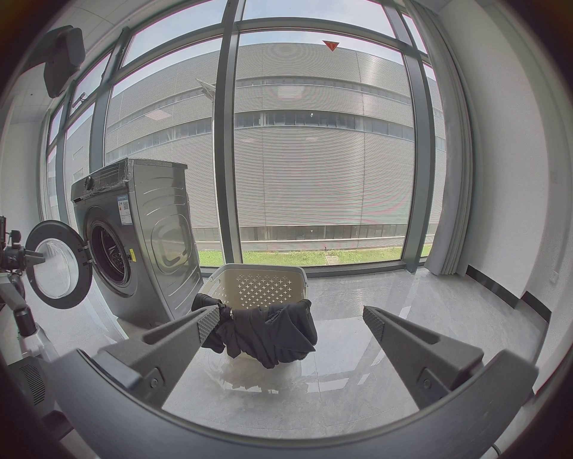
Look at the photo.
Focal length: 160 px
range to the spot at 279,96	838 mm.
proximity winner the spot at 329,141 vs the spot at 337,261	The spot at 329,141.
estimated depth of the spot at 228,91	747 mm.
